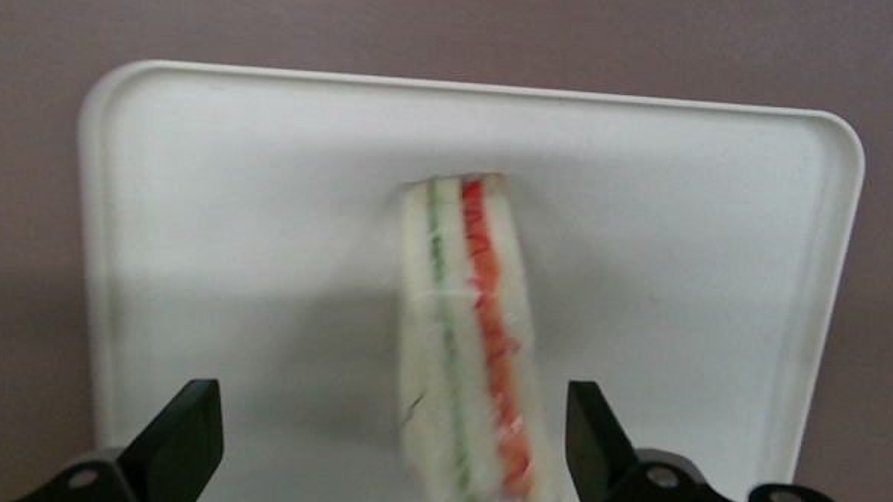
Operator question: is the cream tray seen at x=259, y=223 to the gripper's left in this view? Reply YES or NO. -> YES
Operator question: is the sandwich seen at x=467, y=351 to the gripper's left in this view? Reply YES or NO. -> NO
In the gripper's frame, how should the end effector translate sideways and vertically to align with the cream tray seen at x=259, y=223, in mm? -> 76 millimetres left; 21 millimetres up
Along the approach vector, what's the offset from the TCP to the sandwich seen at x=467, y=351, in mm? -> 64 millimetres
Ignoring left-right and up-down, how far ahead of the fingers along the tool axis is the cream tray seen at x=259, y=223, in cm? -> 12.5 centimetres
